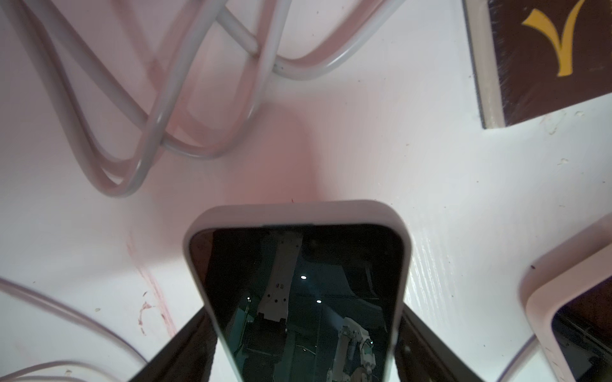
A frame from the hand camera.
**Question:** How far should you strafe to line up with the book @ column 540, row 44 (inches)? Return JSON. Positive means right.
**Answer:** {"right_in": 4.2}

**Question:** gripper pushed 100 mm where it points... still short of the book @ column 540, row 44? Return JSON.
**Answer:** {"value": false}

